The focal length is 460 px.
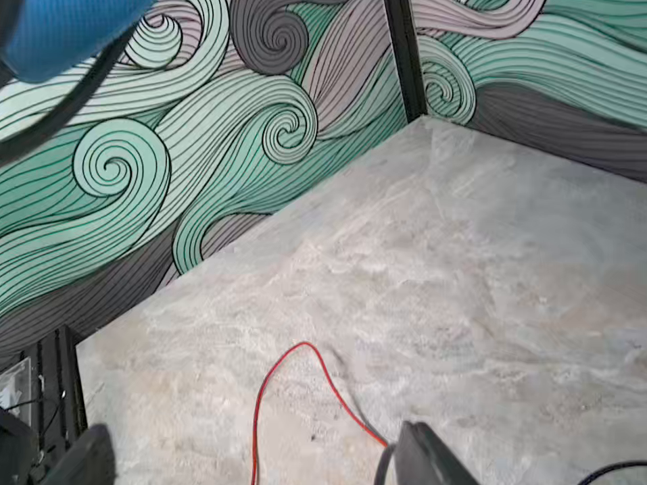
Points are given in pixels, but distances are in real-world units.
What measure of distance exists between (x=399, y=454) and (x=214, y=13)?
672 mm

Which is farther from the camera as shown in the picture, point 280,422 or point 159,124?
point 159,124

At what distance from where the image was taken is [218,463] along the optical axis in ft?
1.61

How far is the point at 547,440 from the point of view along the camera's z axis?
1.440 ft

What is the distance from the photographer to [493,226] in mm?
630

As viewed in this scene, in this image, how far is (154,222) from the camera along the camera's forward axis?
0.73 metres

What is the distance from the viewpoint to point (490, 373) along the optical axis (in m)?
0.49

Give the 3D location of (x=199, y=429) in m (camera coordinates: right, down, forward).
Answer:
(-0.142, 0.194, 0.523)

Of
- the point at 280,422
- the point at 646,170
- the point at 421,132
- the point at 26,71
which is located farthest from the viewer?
the point at 421,132

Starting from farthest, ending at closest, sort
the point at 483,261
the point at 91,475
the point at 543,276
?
the point at 483,261 > the point at 543,276 > the point at 91,475

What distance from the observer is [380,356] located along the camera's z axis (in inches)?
21.07

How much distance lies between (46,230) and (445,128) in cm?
67.4

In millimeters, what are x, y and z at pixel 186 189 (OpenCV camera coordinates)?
(-230, -84, 734)

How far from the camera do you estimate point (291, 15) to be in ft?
2.32

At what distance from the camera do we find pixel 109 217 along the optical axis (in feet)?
2.23

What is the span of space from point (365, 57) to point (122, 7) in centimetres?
72.3

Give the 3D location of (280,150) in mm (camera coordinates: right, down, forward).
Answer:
(-79, -156, 801)

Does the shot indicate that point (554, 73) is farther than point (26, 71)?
Yes

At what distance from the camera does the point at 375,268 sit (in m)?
0.63

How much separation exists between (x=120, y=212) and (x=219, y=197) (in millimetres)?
169

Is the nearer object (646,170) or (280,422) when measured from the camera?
(280,422)

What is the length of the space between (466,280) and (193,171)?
1.419 feet

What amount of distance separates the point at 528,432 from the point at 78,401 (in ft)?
1.74
